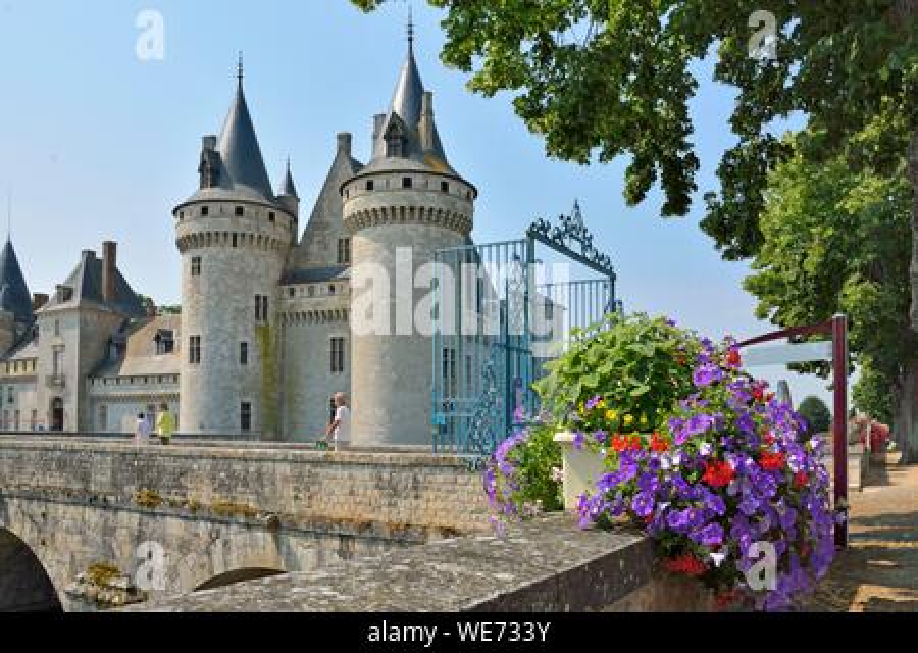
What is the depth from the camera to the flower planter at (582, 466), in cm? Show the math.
Opposite edges: (563, 430), (575, 510)
True size across the view ≈ 37.8 cm
Size in pixels = √((575 − 563)² + (510 − 430)²) = 81 px
Focal length ≈ 770 px
Distance = focal length × true size / size in pixels = 770 × 37.8 / 81 = 359.3 cm
